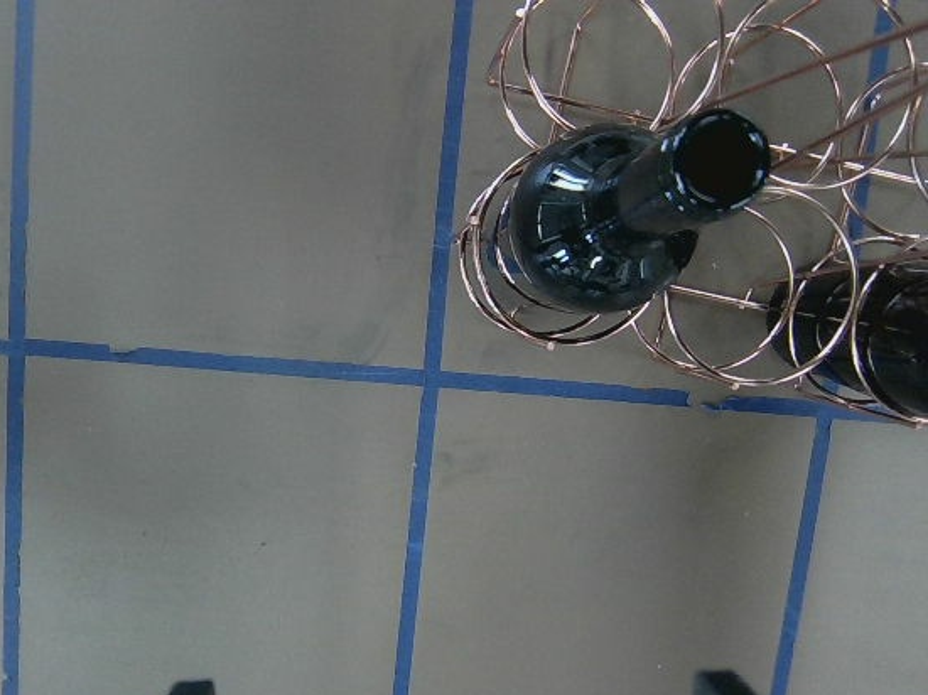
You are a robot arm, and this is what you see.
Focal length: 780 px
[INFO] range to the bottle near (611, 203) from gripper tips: 6.6 inches
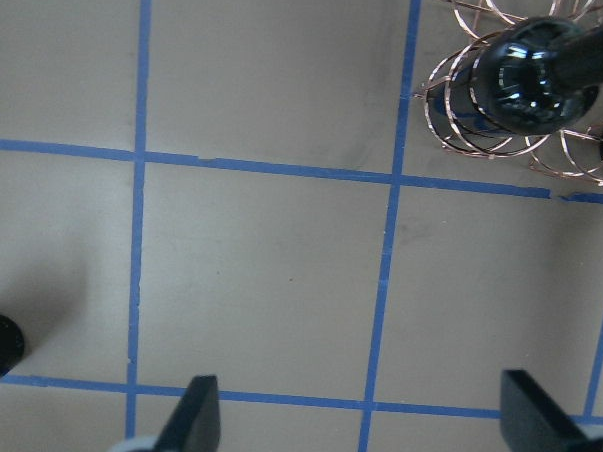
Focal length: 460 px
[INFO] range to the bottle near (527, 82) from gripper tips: 7.9 inches
